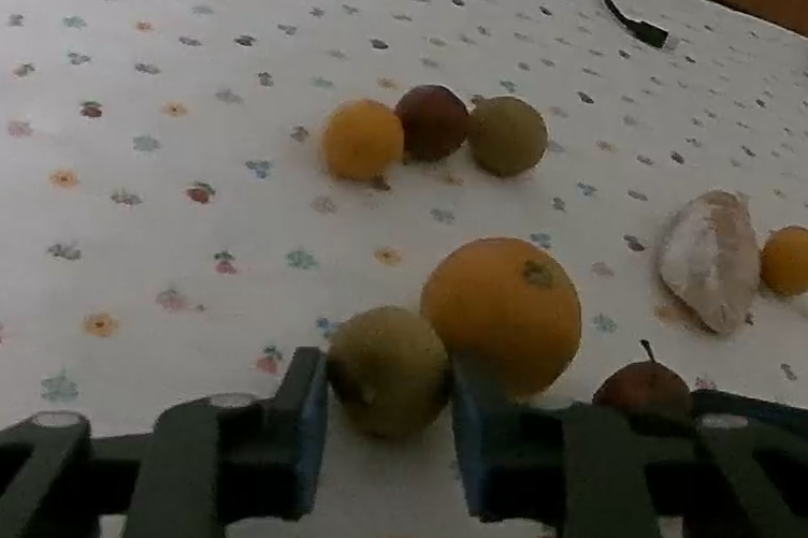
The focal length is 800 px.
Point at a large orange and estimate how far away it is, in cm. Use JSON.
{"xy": [501, 303], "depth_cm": 17.8}
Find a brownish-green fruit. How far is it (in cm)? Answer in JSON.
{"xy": [388, 365], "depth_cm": 15.3}
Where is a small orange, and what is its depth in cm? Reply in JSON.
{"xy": [793, 259], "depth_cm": 26.5}
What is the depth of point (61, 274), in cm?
17.9
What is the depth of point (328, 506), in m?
0.16
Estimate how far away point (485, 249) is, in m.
0.19
